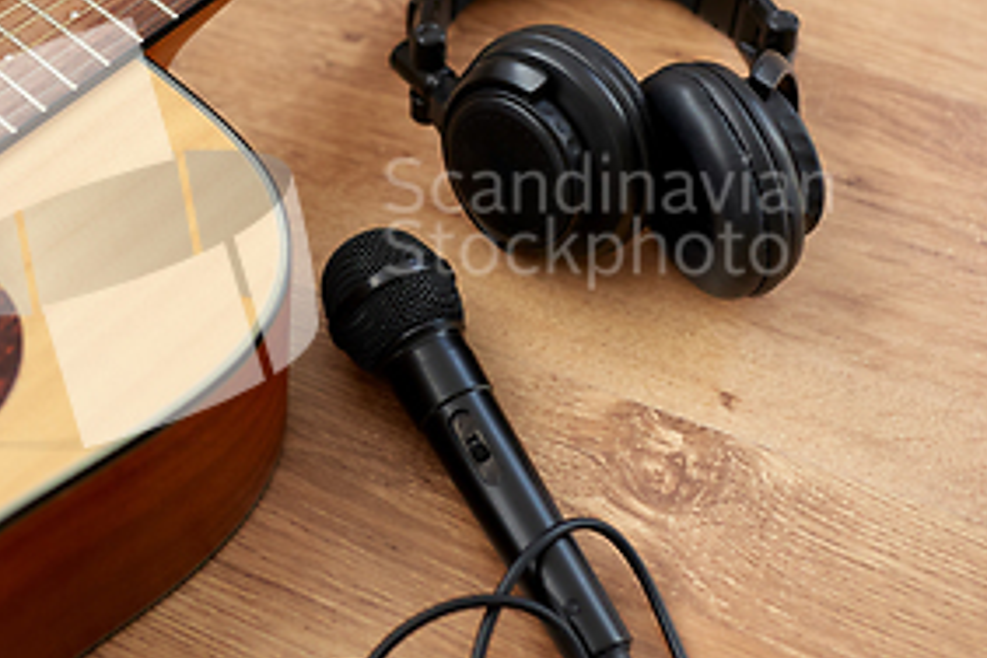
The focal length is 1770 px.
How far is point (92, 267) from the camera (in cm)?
65.4
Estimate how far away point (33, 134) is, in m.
0.690
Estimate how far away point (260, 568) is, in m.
0.715
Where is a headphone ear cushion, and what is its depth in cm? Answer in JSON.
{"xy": [722, 183], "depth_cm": 68.4}
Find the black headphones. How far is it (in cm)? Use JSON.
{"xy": [600, 117], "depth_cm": 68.7}
